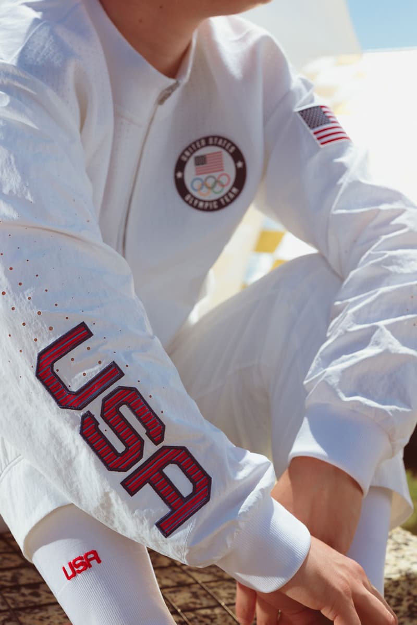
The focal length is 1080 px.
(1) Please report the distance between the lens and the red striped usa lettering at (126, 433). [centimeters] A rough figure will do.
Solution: The red striped usa lettering at (126, 433) is at a depth of 101 centimeters.
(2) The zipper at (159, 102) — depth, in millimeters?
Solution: Relative to the camera, the zipper at (159, 102) sits at a depth of 1349 millimeters.
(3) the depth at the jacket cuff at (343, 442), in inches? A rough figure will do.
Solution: The jacket cuff at (343, 442) sits 45 inches from the camera.
